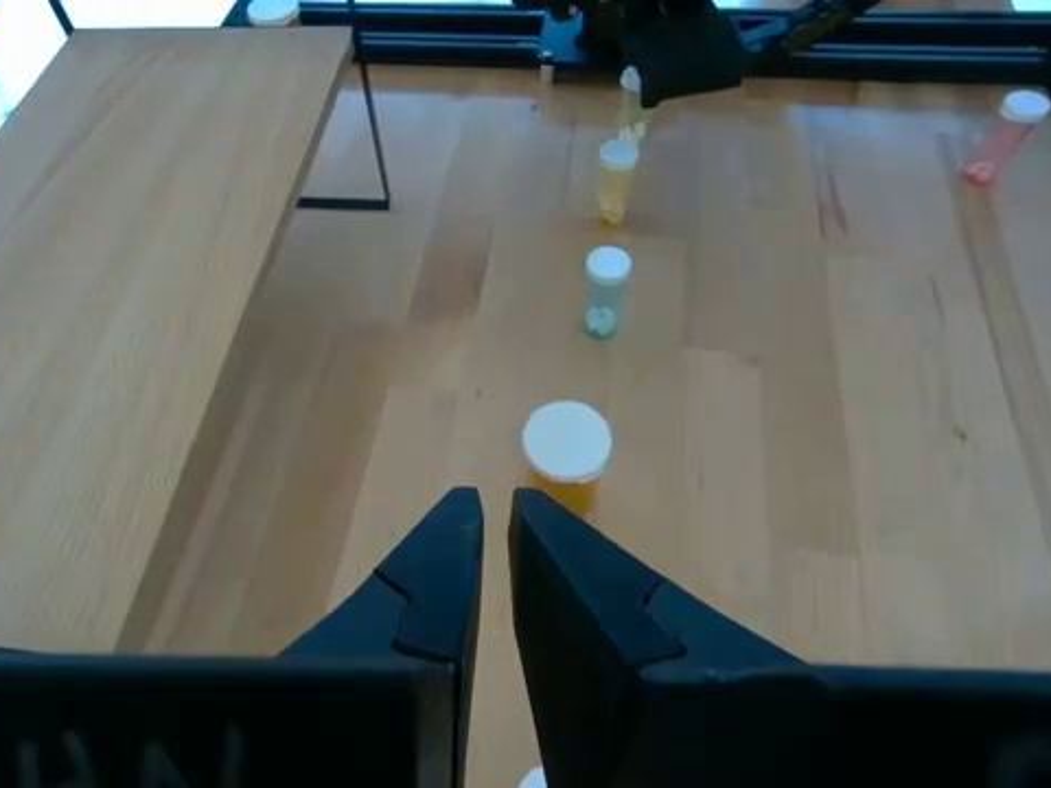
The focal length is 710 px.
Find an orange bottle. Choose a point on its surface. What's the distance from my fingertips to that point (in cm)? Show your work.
Where the fingertips would meet: at (495, 523), depth ≈ 11.0 cm
Orange bottle: at (568, 447), depth ≈ 36.1 cm
Forward = object depth − fingertip depth = 36.1 − 11.0 = 25.1 cm
Right of the fingertips ≈ 6.0 cm
Down from the fingertips ≈ 0.5 cm
Straight-line distance = √(forward² + right² + down²) = √(25.1² + 6.0² + 0.5²) = 25.8 cm
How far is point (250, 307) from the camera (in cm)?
33.0
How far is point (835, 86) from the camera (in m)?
0.603
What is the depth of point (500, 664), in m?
0.367
